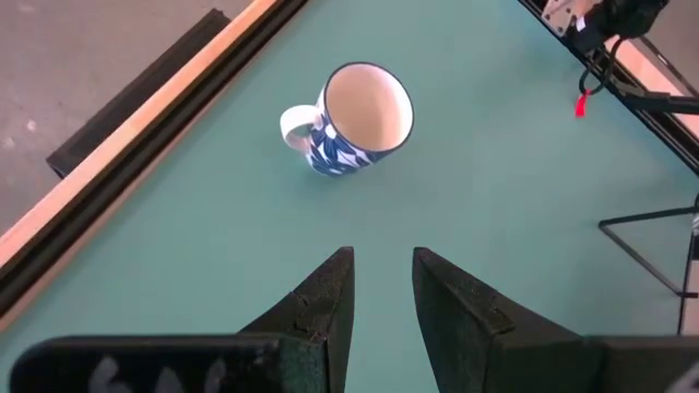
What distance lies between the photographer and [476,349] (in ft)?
0.210

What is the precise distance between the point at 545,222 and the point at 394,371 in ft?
0.982

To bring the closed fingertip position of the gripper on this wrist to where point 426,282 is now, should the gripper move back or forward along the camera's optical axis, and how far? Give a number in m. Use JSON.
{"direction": "back", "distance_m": 0.020}

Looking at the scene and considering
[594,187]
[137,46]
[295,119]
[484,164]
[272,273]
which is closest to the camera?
[295,119]

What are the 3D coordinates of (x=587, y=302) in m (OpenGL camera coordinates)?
(0.329, -0.145, -0.491)

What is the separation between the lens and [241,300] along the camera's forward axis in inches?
13.01

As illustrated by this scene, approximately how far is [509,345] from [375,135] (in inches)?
10.14

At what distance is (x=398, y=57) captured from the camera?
46.3cm

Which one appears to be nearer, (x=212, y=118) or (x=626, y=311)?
(x=212, y=118)

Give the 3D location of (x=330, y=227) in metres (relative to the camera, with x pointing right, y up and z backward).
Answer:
(-0.024, -0.030, -0.378)

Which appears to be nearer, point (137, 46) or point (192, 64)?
point (192, 64)

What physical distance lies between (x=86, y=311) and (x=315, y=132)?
0.240 m

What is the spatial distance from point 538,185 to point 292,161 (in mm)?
356

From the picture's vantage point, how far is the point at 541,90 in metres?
0.552

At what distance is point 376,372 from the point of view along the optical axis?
36.1 centimetres

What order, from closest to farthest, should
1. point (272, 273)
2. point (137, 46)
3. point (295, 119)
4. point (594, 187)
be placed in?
point (295, 119) → point (272, 273) → point (594, 187) → point (137, 46)

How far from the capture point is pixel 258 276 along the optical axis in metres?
0.341

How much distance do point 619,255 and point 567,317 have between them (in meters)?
0.155

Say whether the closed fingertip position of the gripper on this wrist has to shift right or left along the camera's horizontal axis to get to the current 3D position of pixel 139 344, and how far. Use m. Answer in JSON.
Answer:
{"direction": "left", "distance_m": 0.031}

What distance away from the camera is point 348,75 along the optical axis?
30.4 cm

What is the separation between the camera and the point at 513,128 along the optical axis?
512mm

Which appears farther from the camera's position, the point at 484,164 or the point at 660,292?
the point at 660,292

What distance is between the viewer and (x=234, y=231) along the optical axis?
34.1 centimetres

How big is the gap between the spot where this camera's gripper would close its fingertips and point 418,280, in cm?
1.6

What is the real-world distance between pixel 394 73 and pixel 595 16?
350mm

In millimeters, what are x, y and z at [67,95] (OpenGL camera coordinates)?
(-868, 317, -1064)

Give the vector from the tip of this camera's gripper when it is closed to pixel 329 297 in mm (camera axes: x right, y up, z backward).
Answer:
(-15, -1, 38)
